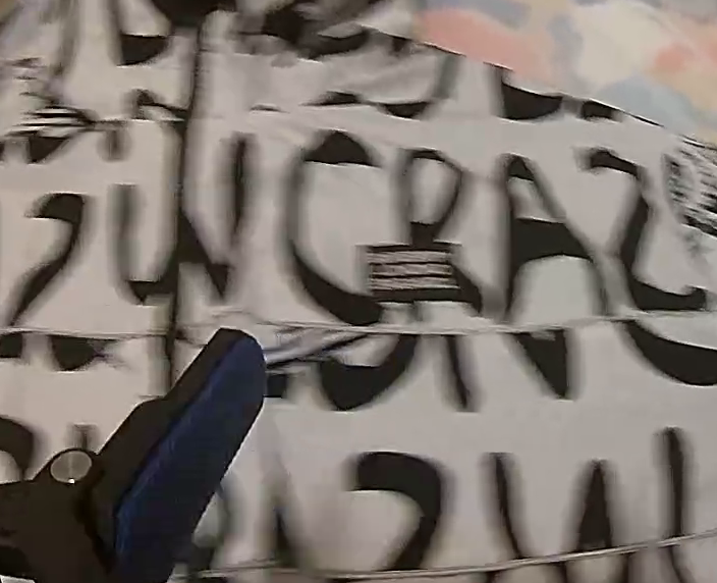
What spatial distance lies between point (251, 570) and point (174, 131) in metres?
0.241

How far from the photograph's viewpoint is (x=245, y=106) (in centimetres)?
36.3

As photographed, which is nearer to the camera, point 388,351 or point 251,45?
point 388,351

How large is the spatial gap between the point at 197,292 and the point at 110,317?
0.046 m

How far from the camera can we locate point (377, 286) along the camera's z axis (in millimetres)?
299

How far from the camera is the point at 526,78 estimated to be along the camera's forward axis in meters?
0.377

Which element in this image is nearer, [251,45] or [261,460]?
[261,460]

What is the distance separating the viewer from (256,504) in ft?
0.790

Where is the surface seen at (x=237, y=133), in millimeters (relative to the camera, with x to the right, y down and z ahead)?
(-72, -88, 352)

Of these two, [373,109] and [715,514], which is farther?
[373,109]

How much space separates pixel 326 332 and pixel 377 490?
76 mm

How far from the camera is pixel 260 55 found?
0.382 metres

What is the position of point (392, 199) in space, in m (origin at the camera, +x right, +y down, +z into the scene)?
(0.018, -0.048, 0.326)

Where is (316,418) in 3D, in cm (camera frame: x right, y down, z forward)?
(-1.9, 5.4, 26.3)

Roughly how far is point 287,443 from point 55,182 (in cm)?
20.2

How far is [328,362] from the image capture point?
0.911 ft

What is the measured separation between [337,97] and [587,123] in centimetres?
15.4

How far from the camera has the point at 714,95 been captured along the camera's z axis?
37.8 cm

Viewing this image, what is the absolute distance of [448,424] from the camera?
10.22 inches

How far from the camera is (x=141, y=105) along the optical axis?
1.196 feet

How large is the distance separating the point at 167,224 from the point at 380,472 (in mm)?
164
